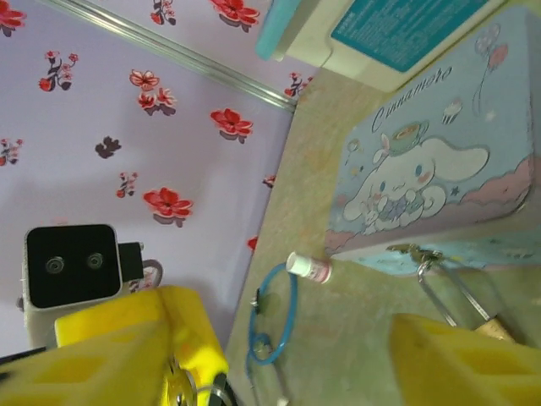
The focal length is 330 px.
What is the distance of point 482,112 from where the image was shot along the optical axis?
0.17m

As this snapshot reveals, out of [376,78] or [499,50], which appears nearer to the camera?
[499,50]

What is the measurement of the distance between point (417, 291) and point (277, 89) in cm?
75.6

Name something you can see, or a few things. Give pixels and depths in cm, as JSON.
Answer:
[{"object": "padlock", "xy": [493, 328], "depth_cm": 19.8}, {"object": "metal glint", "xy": [176, 382], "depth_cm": 10.1}]

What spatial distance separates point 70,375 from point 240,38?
0.82m

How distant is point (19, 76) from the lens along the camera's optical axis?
737 millimetres

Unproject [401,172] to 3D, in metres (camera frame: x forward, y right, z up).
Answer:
(0.223, 0.087, 0.021)

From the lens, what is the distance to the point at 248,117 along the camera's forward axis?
0.91 m

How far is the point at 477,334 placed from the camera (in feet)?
0.25

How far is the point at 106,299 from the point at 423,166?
0.648ft

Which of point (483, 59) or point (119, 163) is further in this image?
point (119, 163)

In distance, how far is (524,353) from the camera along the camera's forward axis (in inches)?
2.62

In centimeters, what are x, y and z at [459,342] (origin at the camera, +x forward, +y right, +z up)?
(7.2, 4.1, -3.0)

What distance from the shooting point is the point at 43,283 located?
158 millimetres

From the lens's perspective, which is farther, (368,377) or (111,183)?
(111,183)

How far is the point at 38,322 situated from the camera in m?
0.16

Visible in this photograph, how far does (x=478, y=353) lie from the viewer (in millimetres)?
71

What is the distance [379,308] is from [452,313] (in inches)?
3.16
